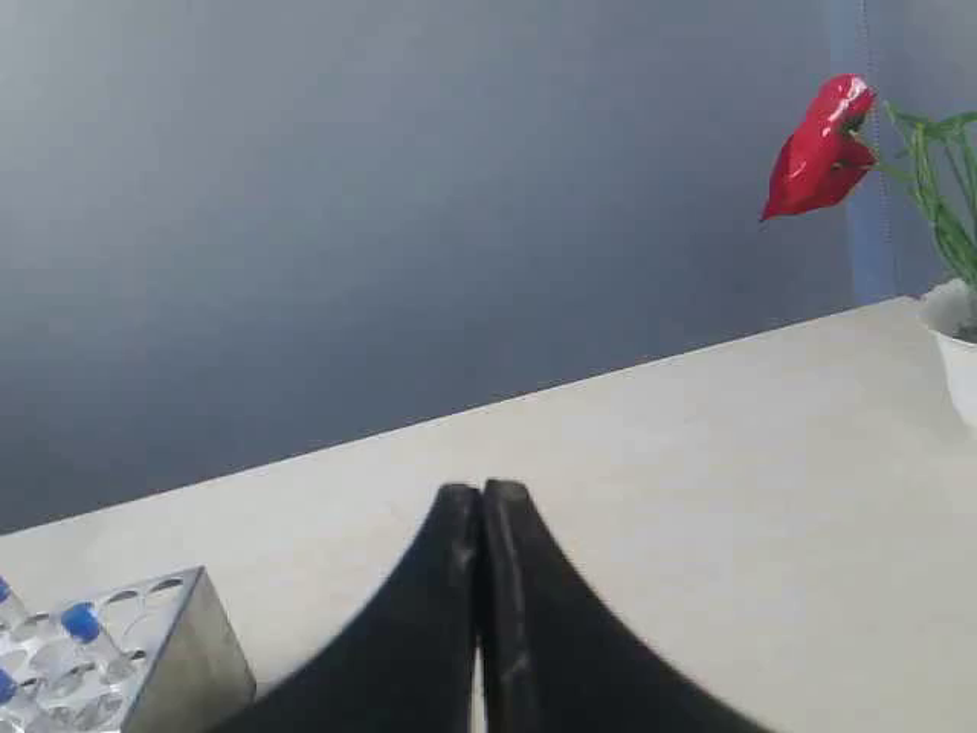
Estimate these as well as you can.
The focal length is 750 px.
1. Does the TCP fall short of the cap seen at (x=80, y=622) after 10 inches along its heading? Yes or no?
No
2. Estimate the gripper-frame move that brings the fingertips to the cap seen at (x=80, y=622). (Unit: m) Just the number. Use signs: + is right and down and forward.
-0.187, 0.178, 0.187
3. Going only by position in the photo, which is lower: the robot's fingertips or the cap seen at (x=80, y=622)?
The cap seen at (x=80, y=622)
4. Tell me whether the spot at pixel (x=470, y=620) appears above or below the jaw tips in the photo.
Below
